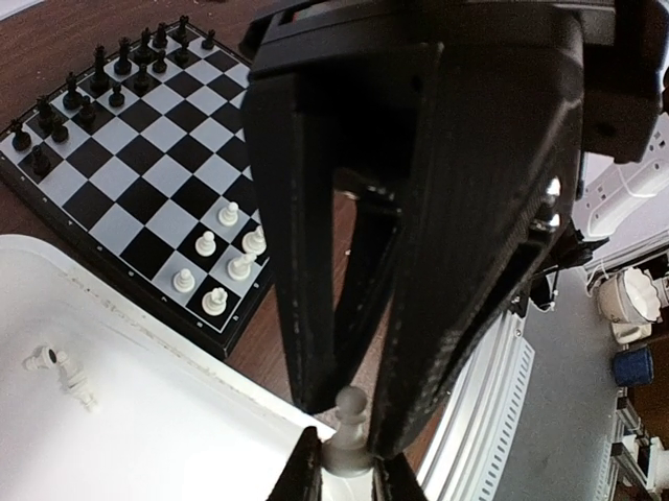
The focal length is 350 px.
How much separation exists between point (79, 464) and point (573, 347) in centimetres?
68.7

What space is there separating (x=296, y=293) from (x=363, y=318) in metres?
0.029

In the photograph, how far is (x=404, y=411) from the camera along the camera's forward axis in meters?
0.064

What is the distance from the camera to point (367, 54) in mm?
55

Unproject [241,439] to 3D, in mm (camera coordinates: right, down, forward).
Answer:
(-76, 133, 231)

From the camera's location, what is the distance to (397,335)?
0.197 ft

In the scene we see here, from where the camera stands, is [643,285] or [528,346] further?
[643,285]

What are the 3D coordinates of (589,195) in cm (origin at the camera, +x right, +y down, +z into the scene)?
(29.0, -7.7, 34.5)

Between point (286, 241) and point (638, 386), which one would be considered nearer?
point (286, 241)

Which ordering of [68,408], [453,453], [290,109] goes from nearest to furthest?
[290,109] < [68,408] < [453,453]

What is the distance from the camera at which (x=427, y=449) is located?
310mm

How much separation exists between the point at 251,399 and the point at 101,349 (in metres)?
0.122

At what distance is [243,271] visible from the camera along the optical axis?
25.8 centimetres

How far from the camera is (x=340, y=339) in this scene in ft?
0.314

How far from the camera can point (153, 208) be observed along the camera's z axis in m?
0.247

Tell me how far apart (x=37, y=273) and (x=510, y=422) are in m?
0.493

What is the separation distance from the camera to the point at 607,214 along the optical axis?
0.318m

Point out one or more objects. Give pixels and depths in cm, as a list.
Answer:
- white pawn (350,423): 8.3 cm
